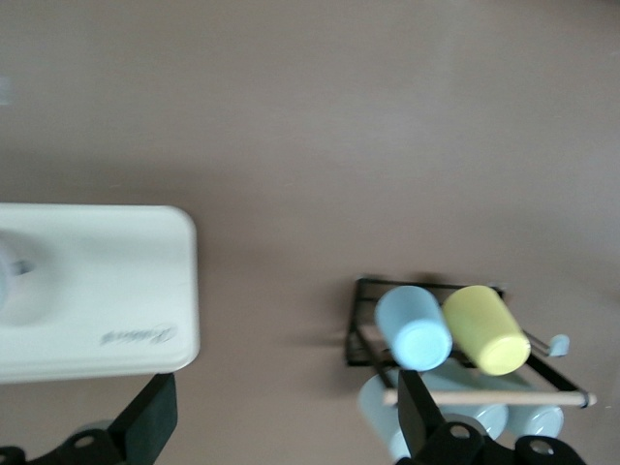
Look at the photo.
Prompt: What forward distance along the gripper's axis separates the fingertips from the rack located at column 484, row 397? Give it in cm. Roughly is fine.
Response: 21 centimetres in the pointing direction.

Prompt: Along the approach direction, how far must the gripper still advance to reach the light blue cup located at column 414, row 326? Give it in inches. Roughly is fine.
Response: 8 inches or so.

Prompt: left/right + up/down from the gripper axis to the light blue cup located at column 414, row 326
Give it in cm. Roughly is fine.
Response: Go 11 centimetres right and 5 centimetres down.

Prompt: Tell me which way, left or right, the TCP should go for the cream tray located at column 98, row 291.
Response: The answer is left.

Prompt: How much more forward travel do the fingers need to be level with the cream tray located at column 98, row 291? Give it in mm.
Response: Close to 296 millimetres.

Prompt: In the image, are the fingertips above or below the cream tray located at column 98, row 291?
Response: The fingertips appear below the cream tray located at column 98, row 291 in the image.

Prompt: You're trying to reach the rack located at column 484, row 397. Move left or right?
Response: Easy: right.

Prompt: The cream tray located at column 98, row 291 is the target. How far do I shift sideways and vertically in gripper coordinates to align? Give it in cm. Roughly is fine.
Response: The gripper should go 26 centimetres left and 3 centimetres down.

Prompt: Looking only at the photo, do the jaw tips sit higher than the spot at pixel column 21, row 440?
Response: Yes.

